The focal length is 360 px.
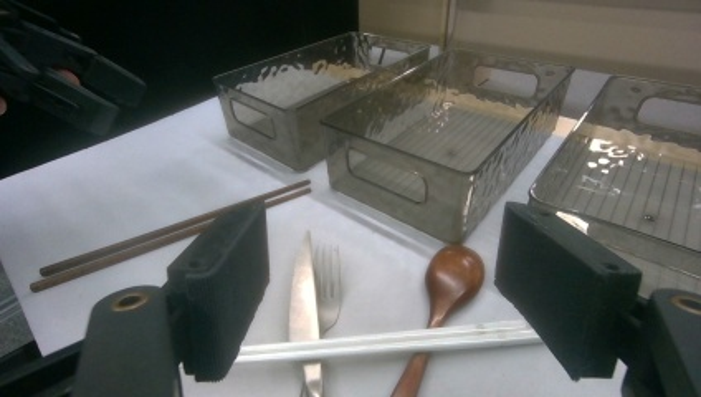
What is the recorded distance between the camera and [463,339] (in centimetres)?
22.8

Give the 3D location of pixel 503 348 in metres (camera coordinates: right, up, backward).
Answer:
(0.100, -0.097, -0.233)

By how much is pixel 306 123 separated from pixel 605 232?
0.900ft

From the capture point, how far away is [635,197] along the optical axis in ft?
1.099

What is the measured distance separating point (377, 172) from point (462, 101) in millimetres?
209

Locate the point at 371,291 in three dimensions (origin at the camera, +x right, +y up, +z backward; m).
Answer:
(0.016, -0.071, -0.275)

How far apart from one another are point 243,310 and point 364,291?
7.92 inches

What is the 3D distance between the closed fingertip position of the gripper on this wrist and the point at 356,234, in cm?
21.4

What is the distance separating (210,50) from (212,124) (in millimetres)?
198

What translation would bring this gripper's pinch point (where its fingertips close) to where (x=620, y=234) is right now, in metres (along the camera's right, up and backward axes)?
(0.146, -0.014, -0.091)

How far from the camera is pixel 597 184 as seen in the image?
35.3cm

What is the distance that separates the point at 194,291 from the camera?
0.067 metres

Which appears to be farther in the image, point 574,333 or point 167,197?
point 167,197

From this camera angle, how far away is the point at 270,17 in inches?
27.28

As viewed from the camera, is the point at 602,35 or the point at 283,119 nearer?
the point at 283,119

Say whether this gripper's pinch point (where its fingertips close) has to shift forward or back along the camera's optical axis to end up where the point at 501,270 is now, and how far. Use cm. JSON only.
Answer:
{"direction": "back", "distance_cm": 2.0}

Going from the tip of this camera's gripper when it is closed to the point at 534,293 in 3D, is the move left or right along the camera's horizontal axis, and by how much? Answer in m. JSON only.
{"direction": "right", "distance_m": 0.033}

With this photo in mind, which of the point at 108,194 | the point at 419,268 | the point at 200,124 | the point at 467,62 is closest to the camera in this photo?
the point at 419,268

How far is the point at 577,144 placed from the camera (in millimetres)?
355

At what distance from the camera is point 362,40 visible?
0.570 metres

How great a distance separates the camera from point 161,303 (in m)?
0.064

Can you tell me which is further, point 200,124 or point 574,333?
point 200,124

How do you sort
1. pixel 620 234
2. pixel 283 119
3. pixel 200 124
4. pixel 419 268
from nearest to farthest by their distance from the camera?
pixel 620 234
pixel 419 268
pixel 283 119
pixel 200 124

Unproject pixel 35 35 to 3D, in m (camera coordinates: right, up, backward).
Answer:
(-0.228, 0.118, -0.259)

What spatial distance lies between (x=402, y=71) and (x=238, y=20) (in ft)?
1.178

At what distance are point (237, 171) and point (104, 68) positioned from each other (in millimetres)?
160

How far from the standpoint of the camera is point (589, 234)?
8.45 inches
